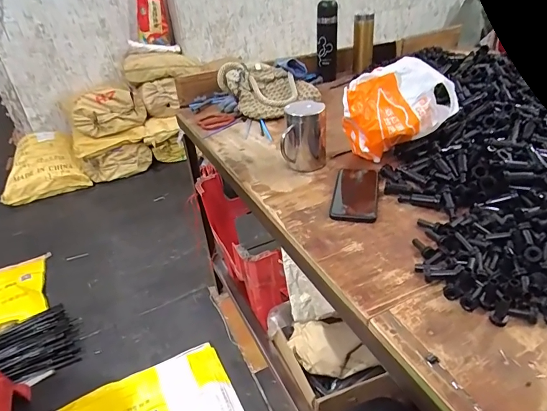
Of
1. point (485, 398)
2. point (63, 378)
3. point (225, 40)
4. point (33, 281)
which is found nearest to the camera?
point (485, 398)

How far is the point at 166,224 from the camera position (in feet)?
6.60

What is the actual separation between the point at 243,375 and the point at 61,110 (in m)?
1.99

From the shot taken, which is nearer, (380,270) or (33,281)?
(380,270)

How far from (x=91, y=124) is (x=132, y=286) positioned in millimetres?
1034

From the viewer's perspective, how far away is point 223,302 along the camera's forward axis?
144.0 centimetres

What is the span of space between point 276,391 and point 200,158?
787 millimetres

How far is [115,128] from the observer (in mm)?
2151

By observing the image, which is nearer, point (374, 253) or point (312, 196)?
point (374, 253)

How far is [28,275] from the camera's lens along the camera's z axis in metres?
1.58

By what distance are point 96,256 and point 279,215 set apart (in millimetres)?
1405

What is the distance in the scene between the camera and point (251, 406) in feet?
3.76

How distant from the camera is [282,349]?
101.8 centimetres

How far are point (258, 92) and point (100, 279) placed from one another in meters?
1.07

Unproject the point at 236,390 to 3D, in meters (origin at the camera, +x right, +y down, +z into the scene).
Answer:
(-0.115, 0.573, 1.180)

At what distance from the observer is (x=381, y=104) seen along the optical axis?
27.47 inches

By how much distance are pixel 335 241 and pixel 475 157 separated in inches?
11.71

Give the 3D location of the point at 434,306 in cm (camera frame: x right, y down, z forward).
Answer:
(19.2, 12.0, 45.2)

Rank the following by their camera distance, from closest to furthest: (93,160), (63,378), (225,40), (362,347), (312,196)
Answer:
(312,196)
(362,347)
(63,378)
(93,160)
(225,40)

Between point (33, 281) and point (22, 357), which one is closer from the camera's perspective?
point (22, 357)

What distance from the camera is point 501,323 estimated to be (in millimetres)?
420

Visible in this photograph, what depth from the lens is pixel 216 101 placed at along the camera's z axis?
3.573 ft

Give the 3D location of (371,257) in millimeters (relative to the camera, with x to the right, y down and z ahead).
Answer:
(136, 72, 529)
